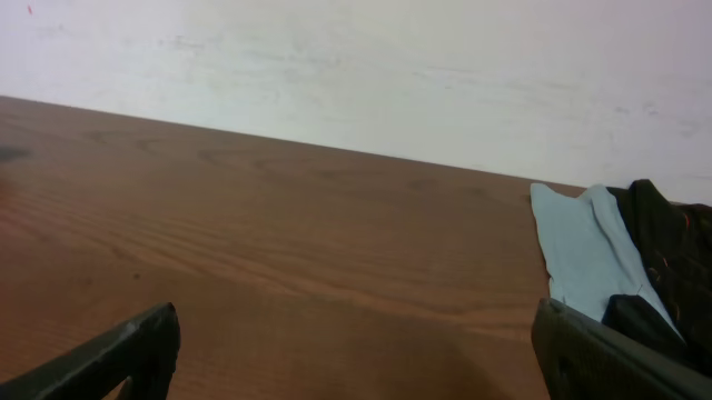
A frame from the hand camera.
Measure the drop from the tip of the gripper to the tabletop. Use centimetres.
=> 17.0 cm
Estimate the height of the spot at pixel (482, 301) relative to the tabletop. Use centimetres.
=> 0.0 cm
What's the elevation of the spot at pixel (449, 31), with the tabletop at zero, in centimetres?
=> 20.3 cm
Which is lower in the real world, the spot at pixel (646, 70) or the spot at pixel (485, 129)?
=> the spot at pixel (485, 129)
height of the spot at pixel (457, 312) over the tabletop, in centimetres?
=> 0.0 cm
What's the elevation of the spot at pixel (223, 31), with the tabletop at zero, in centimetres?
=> 16.6 cm
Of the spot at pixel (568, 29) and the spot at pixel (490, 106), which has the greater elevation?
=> the spot at pixel (568, 29)
